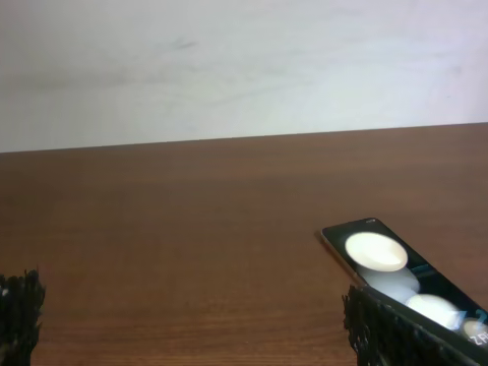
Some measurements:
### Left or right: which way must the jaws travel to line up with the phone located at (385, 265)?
right

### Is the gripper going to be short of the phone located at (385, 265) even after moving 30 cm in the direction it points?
no

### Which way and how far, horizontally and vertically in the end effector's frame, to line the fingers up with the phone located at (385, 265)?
right: 17.6 cm, down: 13.4 cm

